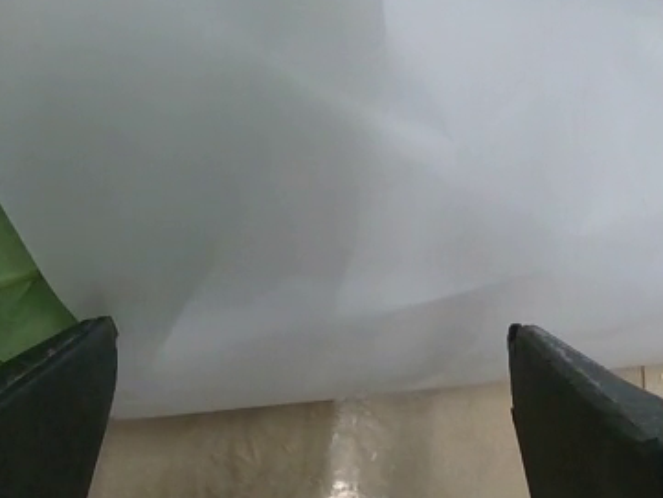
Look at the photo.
Q: Distance of point <100, 348> from the lens, in inches?
A: Looks like 5.5 in.
Q: Distance of point <392, 4> from camera < 2.8 in? Return a boolean.
A: false
Q: Is the separation between point <175, 83> and the camera under 10 in? Return a boolean.
A: true
Q: nearer the camera? point <463, 342> or point <212, 116>
A: Point <212, 116>.
Q: Camera-to-point <146, 158> range, in inches?
A: Its depth is about 5.0 in.
